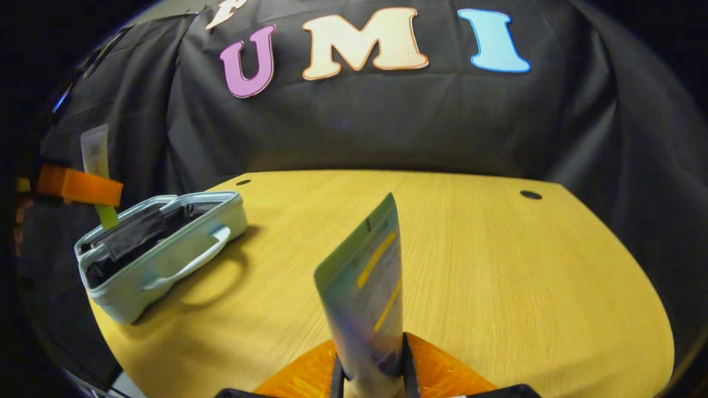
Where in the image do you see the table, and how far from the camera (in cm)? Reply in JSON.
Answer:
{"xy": [493, 272], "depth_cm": 24.2}

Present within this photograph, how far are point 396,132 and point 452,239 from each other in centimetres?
45.7

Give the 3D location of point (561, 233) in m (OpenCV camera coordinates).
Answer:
(0.359, 0.051, 0.300)

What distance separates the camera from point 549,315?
15.6 cm

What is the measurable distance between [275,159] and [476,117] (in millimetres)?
681

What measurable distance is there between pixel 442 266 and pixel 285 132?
2.334 feet

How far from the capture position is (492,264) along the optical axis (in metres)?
0.255

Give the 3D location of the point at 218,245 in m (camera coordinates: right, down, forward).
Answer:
(-0.184, 0.064, 0.282)

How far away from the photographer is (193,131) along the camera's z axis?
2.965ft

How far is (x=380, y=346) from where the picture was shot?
8.5cm

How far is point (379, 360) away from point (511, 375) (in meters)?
0.137

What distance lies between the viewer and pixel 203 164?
968mm

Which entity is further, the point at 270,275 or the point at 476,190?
the point at 476,190

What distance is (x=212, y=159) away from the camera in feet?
3.098

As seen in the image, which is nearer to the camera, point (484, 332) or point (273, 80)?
point (484, 332)

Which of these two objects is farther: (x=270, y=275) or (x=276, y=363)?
(x=270, y=275)

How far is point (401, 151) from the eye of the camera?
0.699 m

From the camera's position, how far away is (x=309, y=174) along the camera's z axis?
771mm

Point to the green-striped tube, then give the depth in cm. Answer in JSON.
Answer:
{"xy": [365, 295], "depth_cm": 8.1}
